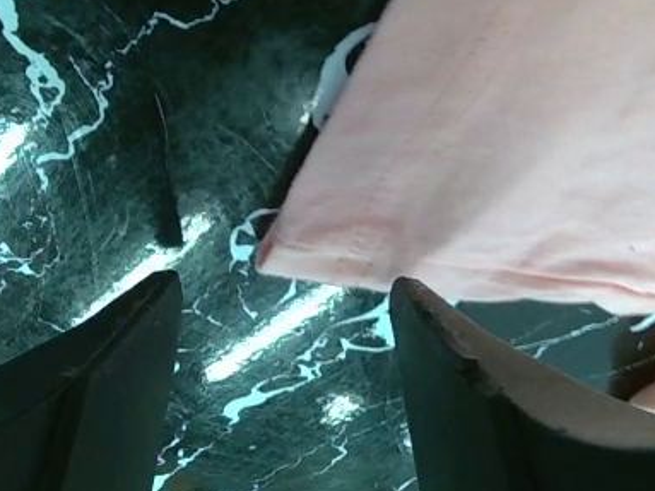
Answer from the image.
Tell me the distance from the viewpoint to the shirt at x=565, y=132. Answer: The estimated depth of the shirt at x=565, y=132 from the camera is 14.0 centimeters.
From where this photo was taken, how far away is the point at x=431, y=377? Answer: The depth at the point at x=431, y=377 is 11.7 centimeters.
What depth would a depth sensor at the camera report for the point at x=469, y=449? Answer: The point at x=469, y=449 has a depth from the camera of 9.2 centimeters.
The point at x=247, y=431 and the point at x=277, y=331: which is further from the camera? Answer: Between the point at x=247, y=431 and the point at x=277, y=331, the more distant from the lens is the point at x=247, y=431.
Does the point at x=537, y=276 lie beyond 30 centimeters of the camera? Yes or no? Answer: no
